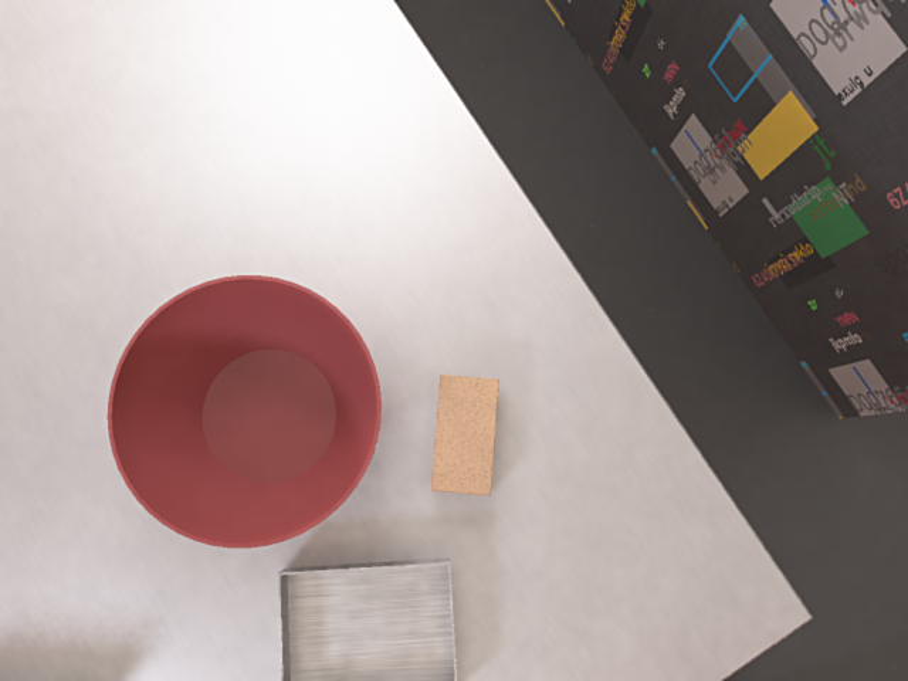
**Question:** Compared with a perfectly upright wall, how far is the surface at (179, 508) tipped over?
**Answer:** ~18 degrees

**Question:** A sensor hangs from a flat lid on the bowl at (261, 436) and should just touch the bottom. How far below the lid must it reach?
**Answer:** ~8.4cm

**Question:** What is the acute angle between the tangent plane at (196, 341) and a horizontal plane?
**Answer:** ~59 degrees

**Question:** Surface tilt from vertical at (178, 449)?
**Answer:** ~36 degrees

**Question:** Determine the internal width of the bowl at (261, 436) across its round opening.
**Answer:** ~18.3cm

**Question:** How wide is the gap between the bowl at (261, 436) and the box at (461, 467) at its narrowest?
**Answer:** ~5.2cm

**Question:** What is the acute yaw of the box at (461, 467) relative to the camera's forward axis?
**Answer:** ~0 degrees

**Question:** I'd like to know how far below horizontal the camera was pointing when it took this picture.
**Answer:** ~82 degrees

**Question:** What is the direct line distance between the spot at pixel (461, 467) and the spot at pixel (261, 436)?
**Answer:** ~15.9cm

